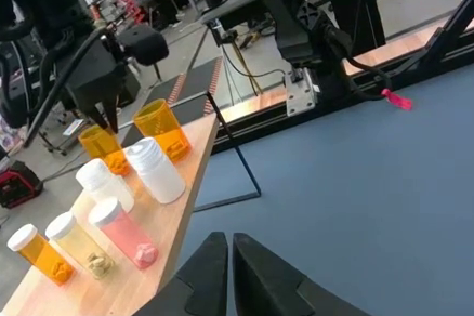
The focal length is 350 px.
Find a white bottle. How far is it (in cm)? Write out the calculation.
Position in the image: (153, 166)
Endpoints: (137, 142), (175, 199)
Span in pixels = √((175 - 137)² + (199 - 142)²) = 69 px
Real span ≈ 6.5 cm
Distance from the camera = focal length × real span / span in pixels = 350 × 6.5 / 69 = 33.0 cm
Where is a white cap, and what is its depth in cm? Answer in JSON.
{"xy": [23, 236], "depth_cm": 30.8}
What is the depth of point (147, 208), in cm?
35.8
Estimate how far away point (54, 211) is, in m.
2.92
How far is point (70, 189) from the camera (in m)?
3.12
